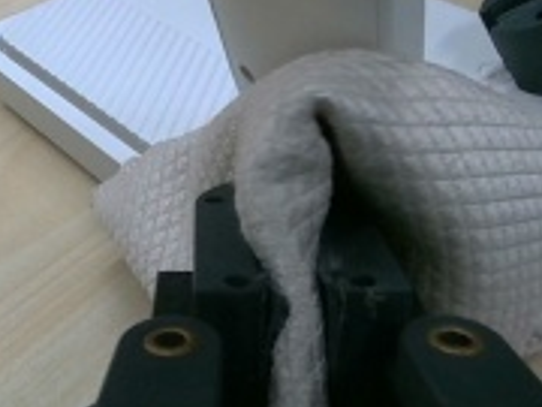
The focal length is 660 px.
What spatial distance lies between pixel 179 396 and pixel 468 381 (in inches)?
1.11

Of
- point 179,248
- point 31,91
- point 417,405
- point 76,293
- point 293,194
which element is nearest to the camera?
point 417,405

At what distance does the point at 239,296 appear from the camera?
0.078 m

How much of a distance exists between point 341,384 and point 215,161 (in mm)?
50

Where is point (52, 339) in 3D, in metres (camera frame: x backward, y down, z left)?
(-0.143, 0.030, 0.049)

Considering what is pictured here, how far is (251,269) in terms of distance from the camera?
82mm

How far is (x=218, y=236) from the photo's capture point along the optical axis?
0.090m

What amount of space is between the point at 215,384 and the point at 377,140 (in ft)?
0.133

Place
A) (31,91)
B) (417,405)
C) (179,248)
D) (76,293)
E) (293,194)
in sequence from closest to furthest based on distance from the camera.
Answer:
(417,405) < (293,194) < (179,248) < (76,293) < (31,91)

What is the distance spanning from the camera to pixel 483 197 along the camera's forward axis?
9.1cm

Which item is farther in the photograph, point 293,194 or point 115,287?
point 115,287

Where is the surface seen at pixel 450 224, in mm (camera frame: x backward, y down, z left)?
(-91, 3, -24)

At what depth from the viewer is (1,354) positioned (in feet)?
0.461

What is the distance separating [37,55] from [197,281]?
0.127 meters

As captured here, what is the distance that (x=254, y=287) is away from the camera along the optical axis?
0.258ft

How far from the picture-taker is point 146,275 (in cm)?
12.8

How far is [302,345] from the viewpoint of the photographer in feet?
0.267

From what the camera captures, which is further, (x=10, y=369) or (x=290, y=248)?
(x=10, y=369)

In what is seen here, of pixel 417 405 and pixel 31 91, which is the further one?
pixel 31 91

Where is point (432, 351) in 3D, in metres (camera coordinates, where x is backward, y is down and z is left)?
(-0.070, 0.015, -0.017)

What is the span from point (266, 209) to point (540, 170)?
4.1cm

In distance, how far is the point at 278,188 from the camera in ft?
0.284
